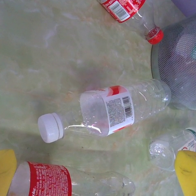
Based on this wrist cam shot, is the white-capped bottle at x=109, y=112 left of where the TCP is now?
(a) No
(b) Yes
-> (a) No
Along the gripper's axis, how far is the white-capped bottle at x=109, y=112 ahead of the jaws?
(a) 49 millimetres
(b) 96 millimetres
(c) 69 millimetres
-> (b) 96 millimetres
